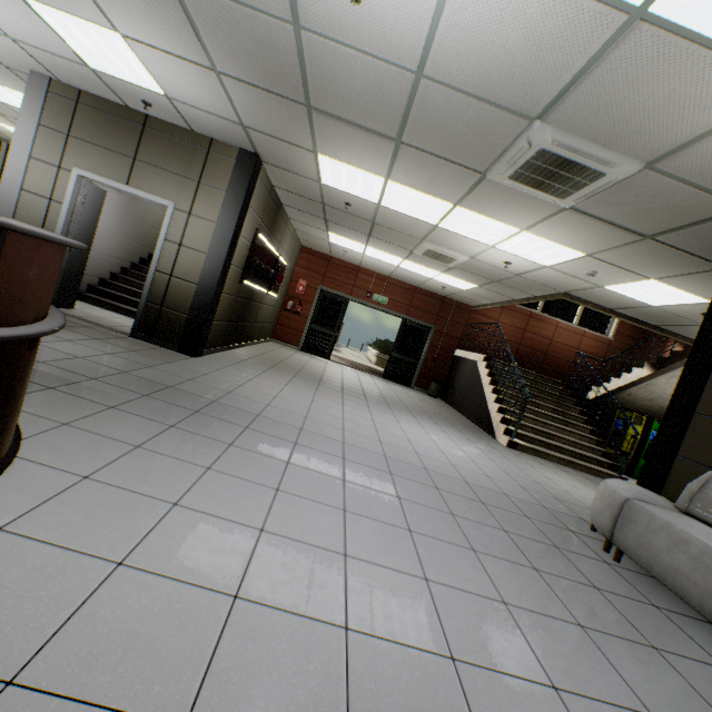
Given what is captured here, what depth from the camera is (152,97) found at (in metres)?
4.73

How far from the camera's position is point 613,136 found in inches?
108

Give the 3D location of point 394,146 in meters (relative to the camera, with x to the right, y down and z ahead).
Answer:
(0.42, -2.31, 3.92)

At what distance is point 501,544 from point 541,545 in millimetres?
525

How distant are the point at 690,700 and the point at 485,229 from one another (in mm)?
5052

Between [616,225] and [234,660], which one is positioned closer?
[234,660]

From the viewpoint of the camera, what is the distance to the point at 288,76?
335 centimetres

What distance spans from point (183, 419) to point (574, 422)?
8639 millimetres

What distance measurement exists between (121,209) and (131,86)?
146 inches

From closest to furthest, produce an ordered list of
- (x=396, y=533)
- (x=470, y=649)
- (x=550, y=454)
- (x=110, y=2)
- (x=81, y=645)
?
(x=81, y=645)
(x=470, y=649)
(x=396, y=533)
(x=110, y=2)
(x=550, y=454)

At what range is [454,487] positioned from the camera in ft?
12.5

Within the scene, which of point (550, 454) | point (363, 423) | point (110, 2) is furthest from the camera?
point (550, 454)

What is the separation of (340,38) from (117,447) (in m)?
3.36

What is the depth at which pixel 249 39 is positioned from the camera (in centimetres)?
304

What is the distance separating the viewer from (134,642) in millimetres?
1206

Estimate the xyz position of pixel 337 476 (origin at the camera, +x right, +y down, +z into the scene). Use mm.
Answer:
(-159, 1042, 3074)

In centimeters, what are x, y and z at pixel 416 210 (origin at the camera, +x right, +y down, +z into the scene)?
(94, -224, 550)

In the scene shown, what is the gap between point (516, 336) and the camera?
39.9 feet

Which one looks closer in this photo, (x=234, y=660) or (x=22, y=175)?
(x=234, y=660)

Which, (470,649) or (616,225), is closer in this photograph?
(470,649)

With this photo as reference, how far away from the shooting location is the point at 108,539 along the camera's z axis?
160cm

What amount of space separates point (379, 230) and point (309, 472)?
552cm

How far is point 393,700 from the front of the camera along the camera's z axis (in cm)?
131
